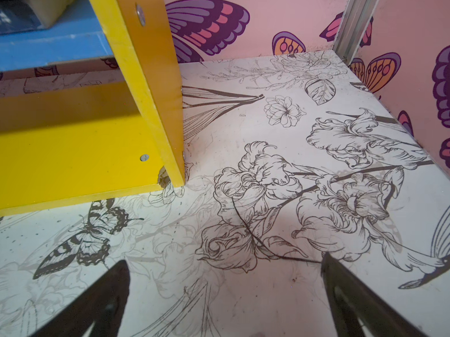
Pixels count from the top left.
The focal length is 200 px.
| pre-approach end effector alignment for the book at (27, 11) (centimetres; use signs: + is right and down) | [-9.5, -10.5] |
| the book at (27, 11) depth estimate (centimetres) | 9.6 |
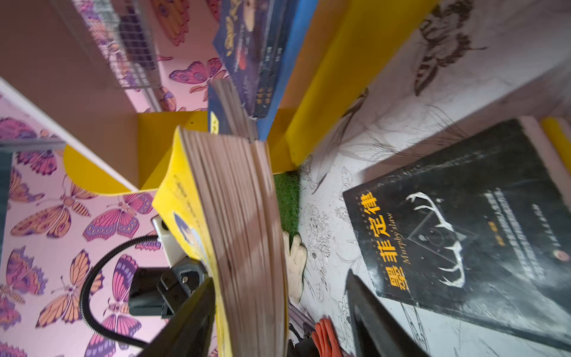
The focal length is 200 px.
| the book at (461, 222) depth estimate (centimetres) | 17.7 |
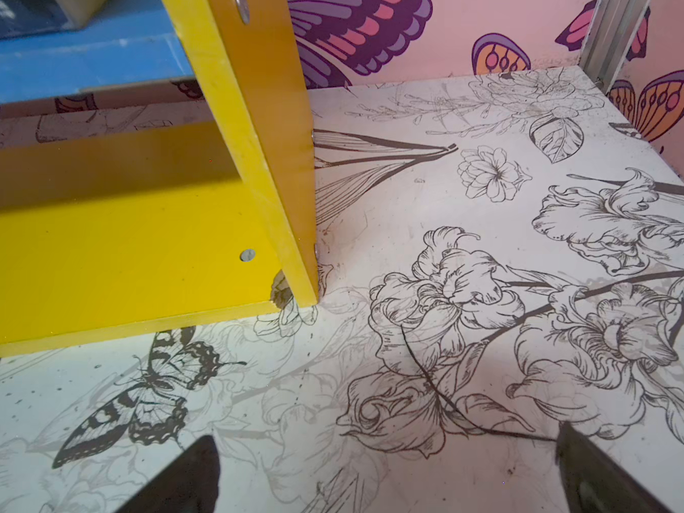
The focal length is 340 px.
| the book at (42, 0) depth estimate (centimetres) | 9.6 |
